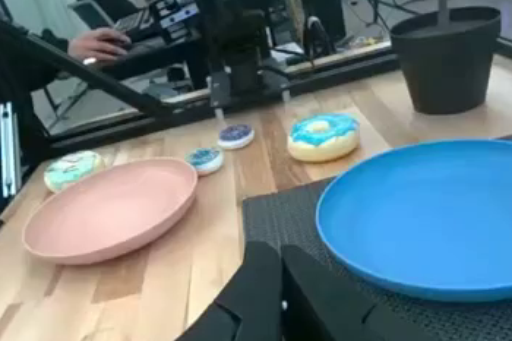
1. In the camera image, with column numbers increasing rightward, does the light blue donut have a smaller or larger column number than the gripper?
larger
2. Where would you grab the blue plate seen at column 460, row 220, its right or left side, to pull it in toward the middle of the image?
left
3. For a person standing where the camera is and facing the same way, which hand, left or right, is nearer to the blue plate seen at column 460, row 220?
right
